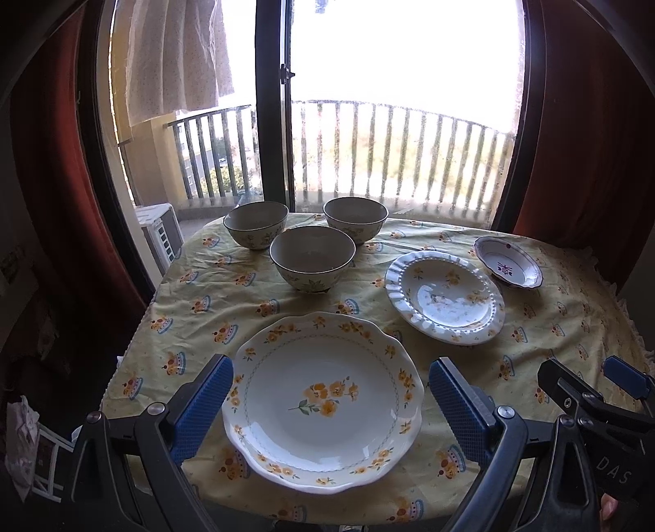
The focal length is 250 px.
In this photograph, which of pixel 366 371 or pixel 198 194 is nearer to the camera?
pixel 366 371

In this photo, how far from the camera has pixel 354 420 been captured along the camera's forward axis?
0.804 ft

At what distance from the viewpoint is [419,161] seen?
1.759 meters

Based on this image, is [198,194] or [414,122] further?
[198,194]

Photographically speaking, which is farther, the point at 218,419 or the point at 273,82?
the point at 273,82

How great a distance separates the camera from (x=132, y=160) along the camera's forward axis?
5.191 ft

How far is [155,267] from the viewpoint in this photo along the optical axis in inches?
45.97

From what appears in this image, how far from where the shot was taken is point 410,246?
19.81 inches

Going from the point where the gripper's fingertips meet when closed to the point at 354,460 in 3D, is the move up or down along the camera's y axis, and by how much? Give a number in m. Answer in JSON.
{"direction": "down", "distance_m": 0.135}

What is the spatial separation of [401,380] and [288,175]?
25.87 inches

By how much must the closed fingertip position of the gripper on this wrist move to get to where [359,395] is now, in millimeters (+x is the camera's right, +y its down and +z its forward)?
(34, 91, 138)

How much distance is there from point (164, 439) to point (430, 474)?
10.18 inches

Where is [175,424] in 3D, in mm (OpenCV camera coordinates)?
(-50, 45, 61)

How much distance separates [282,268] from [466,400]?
0.284 metres

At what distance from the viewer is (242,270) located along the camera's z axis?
1.421ft

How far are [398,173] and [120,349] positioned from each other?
2167 millimetres

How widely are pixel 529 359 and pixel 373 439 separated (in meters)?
0.281

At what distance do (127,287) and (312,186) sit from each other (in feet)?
5.325

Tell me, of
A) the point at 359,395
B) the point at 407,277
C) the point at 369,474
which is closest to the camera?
the point at 369,474

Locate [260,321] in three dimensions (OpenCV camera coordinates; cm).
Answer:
(-9.9, 5.0, 34.9)

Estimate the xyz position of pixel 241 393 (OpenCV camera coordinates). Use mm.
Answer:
(-96, 118, 247)

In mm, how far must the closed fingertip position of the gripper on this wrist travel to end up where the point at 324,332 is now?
186

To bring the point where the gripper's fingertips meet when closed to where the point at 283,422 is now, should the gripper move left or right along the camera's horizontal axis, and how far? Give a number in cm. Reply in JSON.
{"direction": "left", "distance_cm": 4.9}

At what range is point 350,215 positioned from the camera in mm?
513

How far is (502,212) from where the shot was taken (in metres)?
0.691

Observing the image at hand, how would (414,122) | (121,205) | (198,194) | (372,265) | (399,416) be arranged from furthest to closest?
1. (198,194)
2. (414,122)
3. (121,205)
4. (372,265)
5. (399,416)

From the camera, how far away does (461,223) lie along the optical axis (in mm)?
2064
